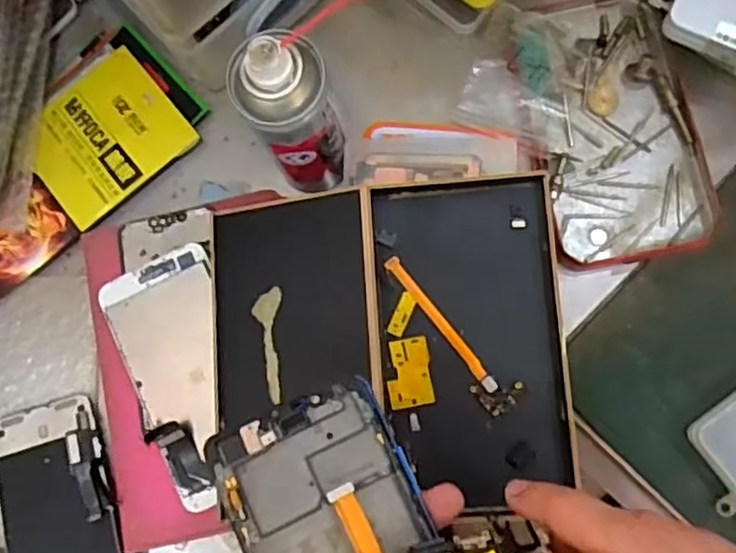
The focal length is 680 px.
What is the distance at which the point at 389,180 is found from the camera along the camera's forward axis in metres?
0.42

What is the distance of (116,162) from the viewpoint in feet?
1.52

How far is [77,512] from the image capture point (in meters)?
0.42

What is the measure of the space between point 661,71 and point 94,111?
38.7 centimetres

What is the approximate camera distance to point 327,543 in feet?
0.91

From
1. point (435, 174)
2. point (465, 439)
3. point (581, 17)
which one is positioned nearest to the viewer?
point (465, 439)

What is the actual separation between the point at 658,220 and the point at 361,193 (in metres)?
0.20

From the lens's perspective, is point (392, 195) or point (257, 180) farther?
point (257, 180)

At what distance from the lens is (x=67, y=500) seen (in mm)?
420

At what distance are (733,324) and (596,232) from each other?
0.383ft

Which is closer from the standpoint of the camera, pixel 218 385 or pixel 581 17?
pixel 218 385

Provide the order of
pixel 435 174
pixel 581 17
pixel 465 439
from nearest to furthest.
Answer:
1. pixel 465 439
2. pixel 435 174
3. pixel 581 17

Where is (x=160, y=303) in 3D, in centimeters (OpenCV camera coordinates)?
(-13.1, 1.7, 42.8)

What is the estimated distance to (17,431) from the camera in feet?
1.43

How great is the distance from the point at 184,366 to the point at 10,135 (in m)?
0.20

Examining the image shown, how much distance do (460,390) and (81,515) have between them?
0.25m

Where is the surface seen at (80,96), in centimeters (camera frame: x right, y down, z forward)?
(-20.2, -12.7, 47.7)

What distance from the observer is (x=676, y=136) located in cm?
44.4

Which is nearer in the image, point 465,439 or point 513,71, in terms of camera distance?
point 465,439

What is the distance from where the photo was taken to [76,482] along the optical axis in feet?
1.38

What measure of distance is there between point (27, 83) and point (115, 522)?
298 mm

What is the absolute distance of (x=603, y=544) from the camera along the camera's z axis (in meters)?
0.23

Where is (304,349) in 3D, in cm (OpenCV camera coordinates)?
(-3.7, 4.3, 39.9)
